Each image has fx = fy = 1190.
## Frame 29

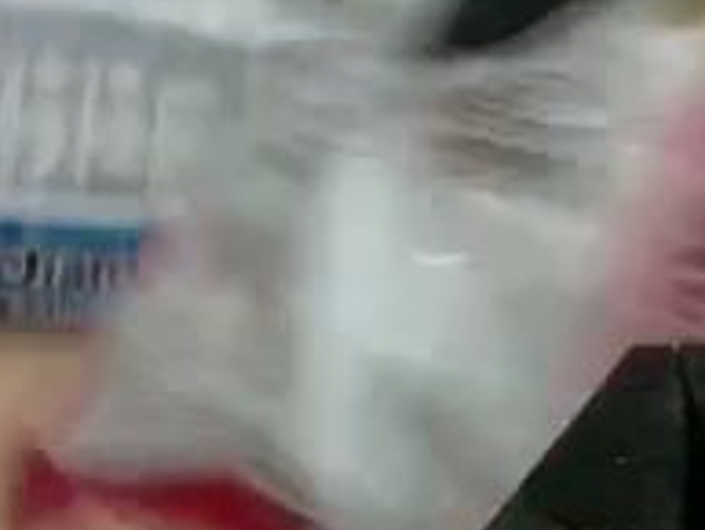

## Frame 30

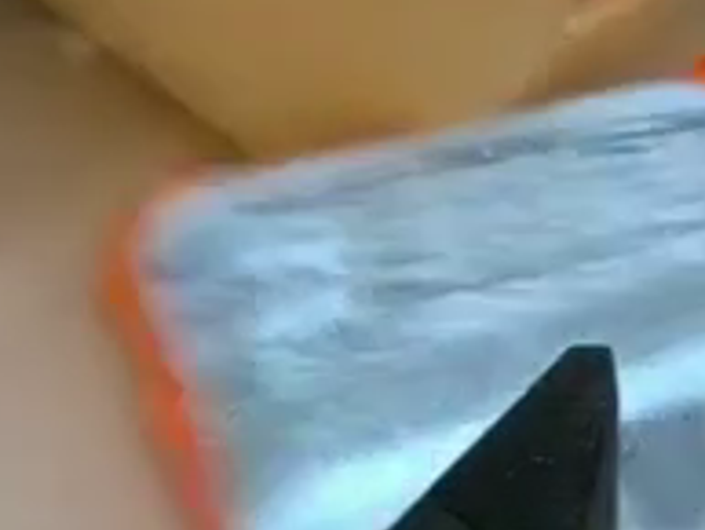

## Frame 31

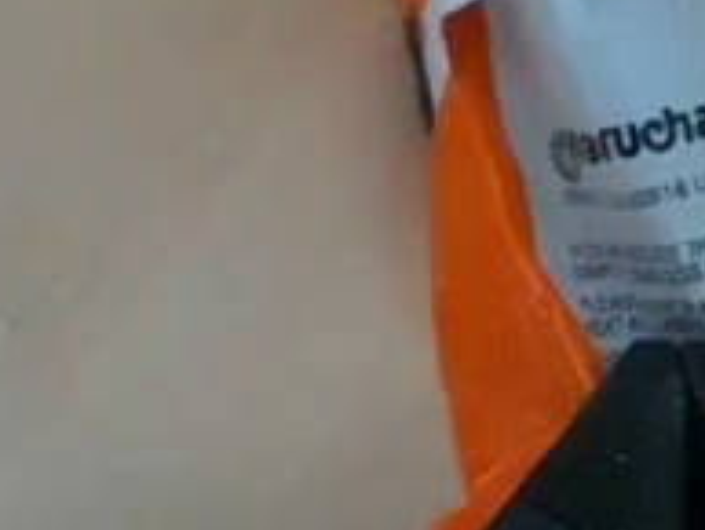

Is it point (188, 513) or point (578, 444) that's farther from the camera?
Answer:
point (188, 513)
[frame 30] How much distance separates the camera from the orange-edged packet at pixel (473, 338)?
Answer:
about 0.191 m
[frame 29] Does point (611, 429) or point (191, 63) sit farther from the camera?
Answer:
point (191, 63)
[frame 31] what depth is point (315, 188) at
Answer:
about 0.116 m
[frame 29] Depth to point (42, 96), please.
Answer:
about 0.281 m
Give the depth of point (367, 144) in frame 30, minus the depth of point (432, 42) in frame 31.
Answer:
0.095 m
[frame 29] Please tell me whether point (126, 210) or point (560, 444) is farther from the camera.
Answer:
point (126, 210)
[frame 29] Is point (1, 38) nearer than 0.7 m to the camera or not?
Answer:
yes
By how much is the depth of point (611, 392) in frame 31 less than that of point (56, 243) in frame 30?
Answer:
0.140 m
